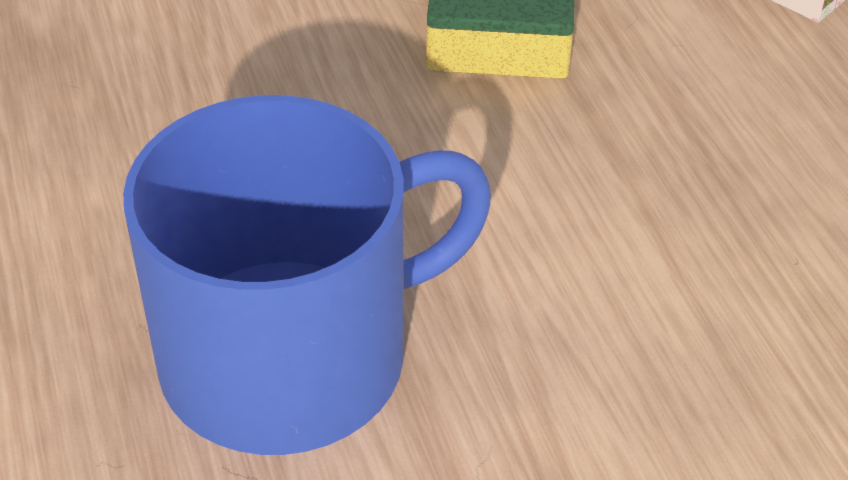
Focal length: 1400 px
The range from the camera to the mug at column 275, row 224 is 50.1 cm.
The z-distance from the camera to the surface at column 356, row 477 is 45.6 cm.
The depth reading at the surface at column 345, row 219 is 49.0 cm.
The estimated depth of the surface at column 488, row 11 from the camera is 58.0 cm.
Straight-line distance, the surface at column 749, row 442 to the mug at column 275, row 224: 18.1 cm.
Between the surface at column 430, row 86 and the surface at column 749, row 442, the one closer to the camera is the surface at column 749, row 442.
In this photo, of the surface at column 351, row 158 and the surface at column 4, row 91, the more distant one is the surface at column 4, row 91.
